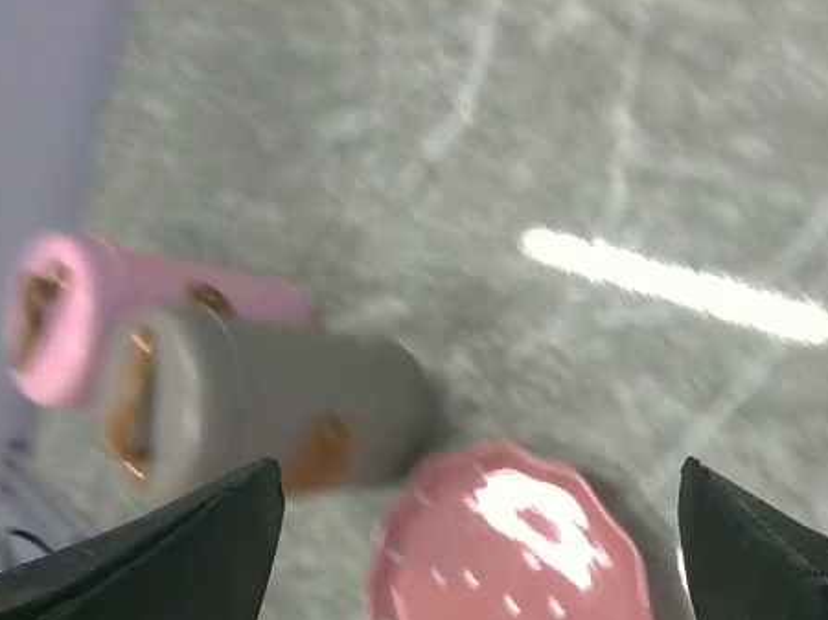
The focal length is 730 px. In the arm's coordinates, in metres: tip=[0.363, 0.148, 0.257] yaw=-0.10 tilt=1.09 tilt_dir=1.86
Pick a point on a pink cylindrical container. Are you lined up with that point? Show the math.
Pink cylindrical container: pixel (76, 284)
Going straight down, the gripper lands at: (790, 467)
Offset right in the image ≈ -0.341 m
Offset up in the image ≈ 0.100 m
Image right, in the arm's axes = (cos(yaw), sin(yaw)) = (cos(-0.10), sin(-0.10)) = (0.995, -0.100)
Image up, in the arm's axes = (-sin(yaw), cos(yaw)) = (0.100, 0.995)
Move = offset right · image right + offset up · image up = -0.341 · (0.995, -0.100) + 0.100 · (0.100, 0.995) = (-0.329, 0.134) m
New position = tip + move = (0.363, 0.148) + (-0.329, 0.134) = (0.034, 0.282) m
Length of the move = √((-0.329)² + 0.134²) = 0.355 m
Lined up (within 0.02 m)? 0.355 ≥ 0.02, so no
